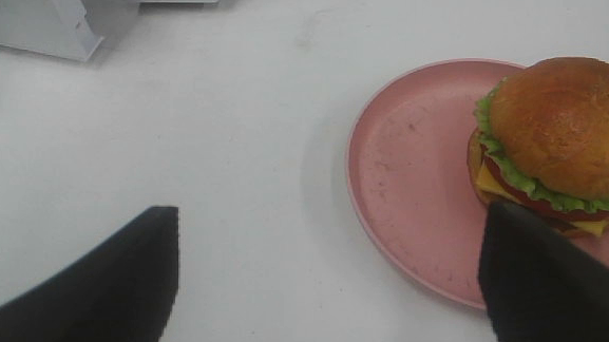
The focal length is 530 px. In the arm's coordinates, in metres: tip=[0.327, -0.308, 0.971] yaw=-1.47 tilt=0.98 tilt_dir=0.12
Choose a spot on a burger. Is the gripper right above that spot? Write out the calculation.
Burger: pixel (570, 145)
Going straight down, the gripper lands: below the picture
Error right in the picture ≈ 0.136 m
Error up in the picture ≈ 0.110 m
Picture right, in the arm's axes = (cos(yaw), sin(yaw)) = (cos(-1.47), sin(-1.47)) = (0.101, -0.995)
Picture up, in the arm's axes = (-sin(yaw), cos(yaw)) = (0.995, 0.101)
Move = error right × picture right + error up × picture up = 0.136 × (0.101, -0.995) + 0.110 × (0.995, 0.101) = (0.123, -0.124) m
Target = tip + move = (0.327, -0.308) + (0.123, -0.124) = (0.450, -0.432) m
Distance to move = √(0.123² + (-0.124)²) = 0.175 m
Lined up (within 0.02 m)? 0.175 ≥ 0.02, so no
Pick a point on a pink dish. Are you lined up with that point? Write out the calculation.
Pink dish: pixel (415, 177)
Going straight down, the gripper lands: below the picture
Error right in the picture ≈ 0.066 m
Error up in the picture ≈ 0.142 m
Picture right, in the arm's axes = (cos(yaw), sin(yaw)) = (cos(-1.47), sin(-1.47)) = (0.101, -0.995)
Picture up, in the arm's axes = (-sin(yaw), cos(yaw)) = (0.995, 0.101)
Move = error right × picture right + error up × picture up = 0.066 × (0.101, -0.995) + 0.142 × (0.995, 0.101) = (0.148, -0.051) m
Target = tip + move = (0.327, -0.308) + (0.148, -0.051) = (0.475, -0.359) m
Distance to move = √(0.148² + (-0.051)²) = 0.157 m
Lined up (within 0.02 m)? 0.157 ≥ 0.02, so no
